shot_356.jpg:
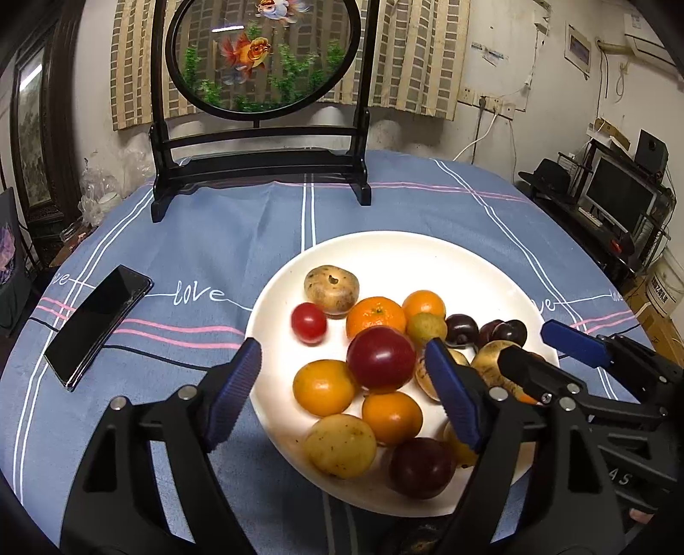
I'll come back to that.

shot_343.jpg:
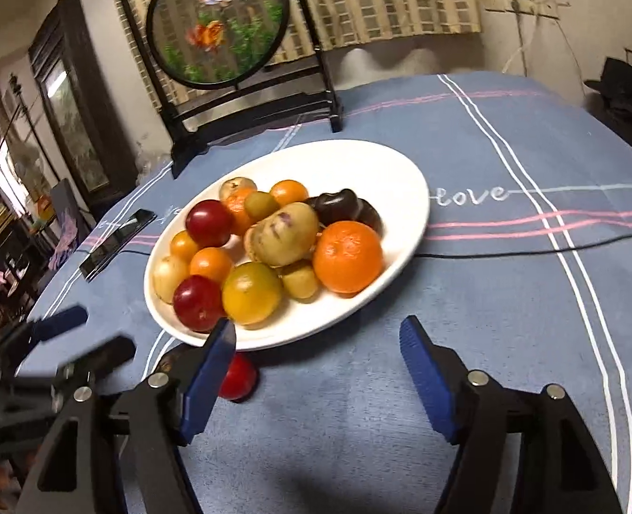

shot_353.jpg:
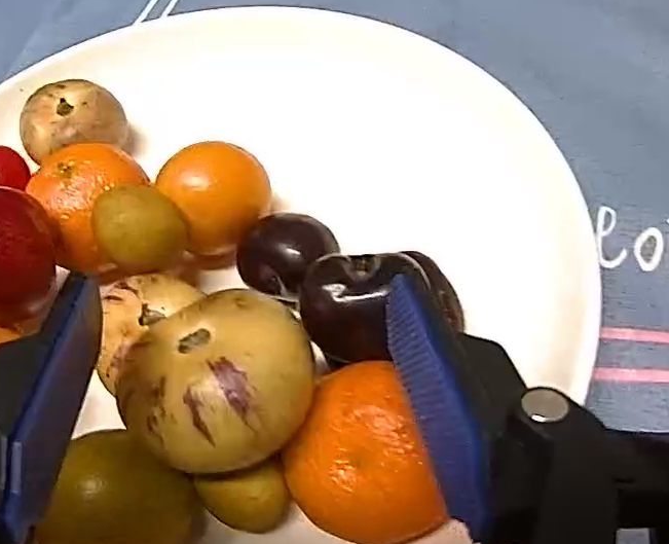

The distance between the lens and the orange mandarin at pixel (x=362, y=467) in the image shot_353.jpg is 134 mm.
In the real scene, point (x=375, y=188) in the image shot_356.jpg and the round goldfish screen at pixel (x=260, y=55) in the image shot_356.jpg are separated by 299 mm, point to point.
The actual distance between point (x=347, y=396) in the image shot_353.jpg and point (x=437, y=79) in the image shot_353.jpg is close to 136 mm.
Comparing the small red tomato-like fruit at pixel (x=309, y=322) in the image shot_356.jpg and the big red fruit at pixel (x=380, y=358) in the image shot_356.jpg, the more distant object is the small red tomato-like fruit.
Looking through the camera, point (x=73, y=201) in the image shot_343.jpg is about 1427 mm away.
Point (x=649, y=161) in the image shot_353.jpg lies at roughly 224 mm from the camera.
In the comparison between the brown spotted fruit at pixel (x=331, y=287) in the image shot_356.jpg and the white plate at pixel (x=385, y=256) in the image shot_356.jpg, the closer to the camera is the brown spotted fruit.
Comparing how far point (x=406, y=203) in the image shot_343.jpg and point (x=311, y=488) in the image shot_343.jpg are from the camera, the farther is point (x=406, y=203) in the image shot_343.jpg.
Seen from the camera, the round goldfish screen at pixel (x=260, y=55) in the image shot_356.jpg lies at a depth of 279 mm.
